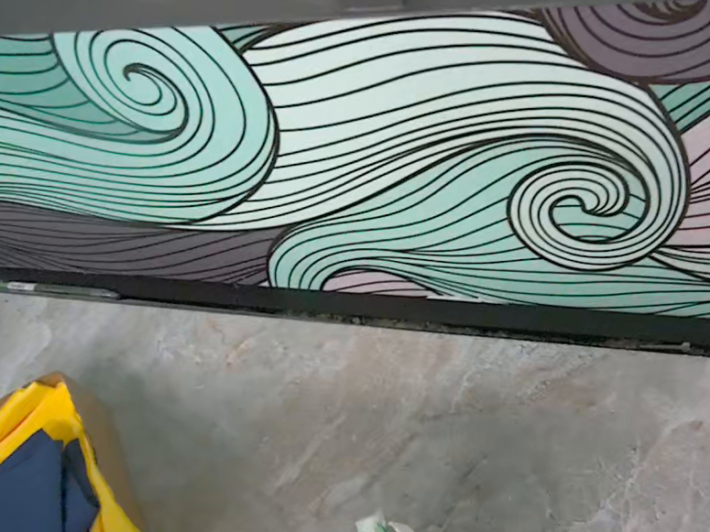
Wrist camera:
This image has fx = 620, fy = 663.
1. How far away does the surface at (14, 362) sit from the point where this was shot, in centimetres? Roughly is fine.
It's roughly 60 centimetres from the lens.
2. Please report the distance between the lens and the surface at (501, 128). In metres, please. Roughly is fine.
It's roughly 0.38 metres from the lens.
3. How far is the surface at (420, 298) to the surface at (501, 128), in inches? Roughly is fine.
Straight line: 7 inches.
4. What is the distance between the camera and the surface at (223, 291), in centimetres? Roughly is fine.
60 centimetres, roughly.
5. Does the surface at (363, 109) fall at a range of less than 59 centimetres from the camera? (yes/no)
yes
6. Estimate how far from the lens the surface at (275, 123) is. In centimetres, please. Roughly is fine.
Approximately 44 centimetres.
